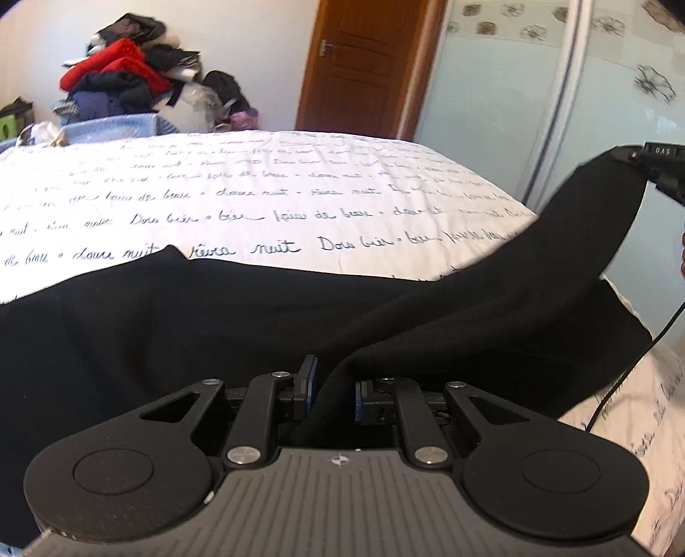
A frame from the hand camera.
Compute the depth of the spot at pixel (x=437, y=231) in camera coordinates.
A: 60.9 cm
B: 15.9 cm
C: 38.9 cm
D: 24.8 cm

C: 38.9 cm

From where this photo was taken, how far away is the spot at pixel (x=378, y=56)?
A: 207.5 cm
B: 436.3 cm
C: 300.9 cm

A: 207.5 cm

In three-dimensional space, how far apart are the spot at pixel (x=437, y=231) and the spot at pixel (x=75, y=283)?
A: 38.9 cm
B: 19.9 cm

A: 38.9 cm

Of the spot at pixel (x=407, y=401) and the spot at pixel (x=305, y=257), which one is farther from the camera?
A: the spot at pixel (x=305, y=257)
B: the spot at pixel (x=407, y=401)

A: the spot at pixel (x=305, y=257)

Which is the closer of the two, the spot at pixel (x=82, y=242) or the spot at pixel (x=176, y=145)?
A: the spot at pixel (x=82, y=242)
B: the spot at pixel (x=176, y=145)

A: the spot at pixel (x=82, y=242)

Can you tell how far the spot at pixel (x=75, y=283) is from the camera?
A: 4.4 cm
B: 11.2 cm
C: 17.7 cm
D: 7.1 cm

C: 17.7 cm

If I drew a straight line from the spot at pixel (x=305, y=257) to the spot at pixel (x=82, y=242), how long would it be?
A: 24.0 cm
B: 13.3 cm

A: 24.0 cm

